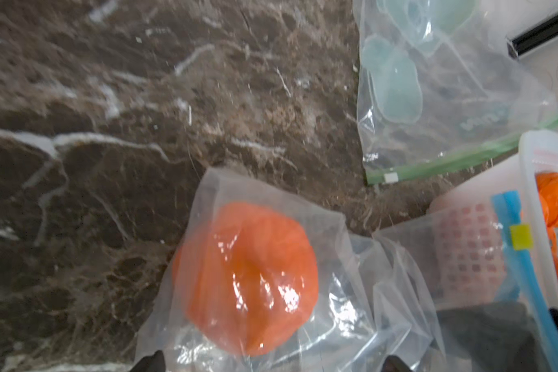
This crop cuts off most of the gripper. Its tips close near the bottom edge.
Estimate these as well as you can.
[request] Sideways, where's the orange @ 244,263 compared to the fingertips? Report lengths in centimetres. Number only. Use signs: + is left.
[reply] +1.2
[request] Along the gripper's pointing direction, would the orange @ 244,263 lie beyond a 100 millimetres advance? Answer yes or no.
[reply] No.
